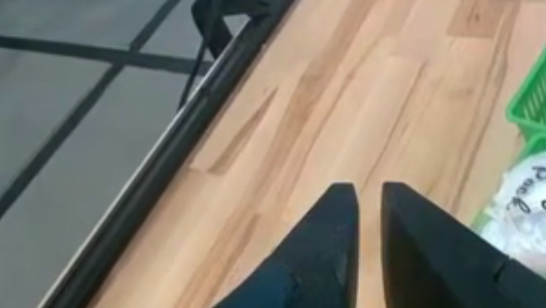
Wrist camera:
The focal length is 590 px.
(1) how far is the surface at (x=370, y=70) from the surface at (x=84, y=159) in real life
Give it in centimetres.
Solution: 164 cm.
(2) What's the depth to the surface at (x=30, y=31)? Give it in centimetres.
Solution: 274 cm.
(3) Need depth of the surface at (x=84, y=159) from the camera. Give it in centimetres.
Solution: 200 cm.
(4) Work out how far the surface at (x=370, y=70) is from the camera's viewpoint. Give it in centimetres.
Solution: 53 cm.
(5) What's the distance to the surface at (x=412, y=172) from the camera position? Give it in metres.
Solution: 0.44 m.
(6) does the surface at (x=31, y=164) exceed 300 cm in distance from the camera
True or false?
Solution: False.
